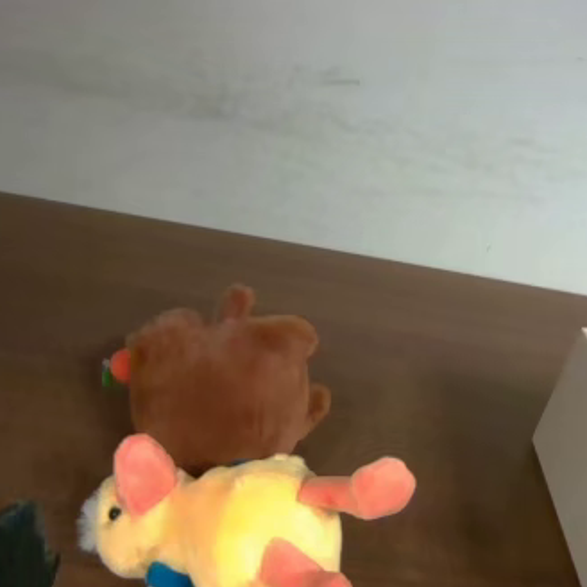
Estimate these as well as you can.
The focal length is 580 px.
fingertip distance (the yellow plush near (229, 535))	13.8 centimetres.
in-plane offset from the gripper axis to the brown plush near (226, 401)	5.2 centimetres left and 9.0 centimetres down.
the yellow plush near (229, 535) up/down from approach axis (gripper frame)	9.7 centimetres down.
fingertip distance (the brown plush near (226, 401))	20.0 centimetres.
